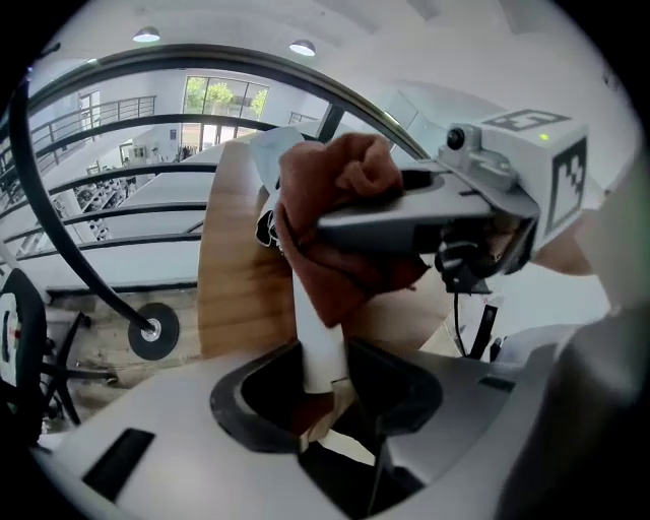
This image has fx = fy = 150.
(1) What's the z-distance of the rust-red cloth at (334,280) from the camera?
Solution: It's 11.1 cm away.
(2) What's the z-distance of the spot at (217,203) from the camera?
Solution: It's 16.5 cm away.
(3) What's the z-distance of the spot at (393,186) from the camera?
Solution: It's 9.2 cm away.
(4) What's the z-distance of the spot at (263,340) from the camera?
Solution: It's 9.8 cm away.
(5) What's the z-distance of the spot at (296,209) from the camera?
Solution: It's 10.7 cm away.
(6) What's the z-distance of the spot at (232,228) from the camera?
Solution: It's 15.0 cm away.
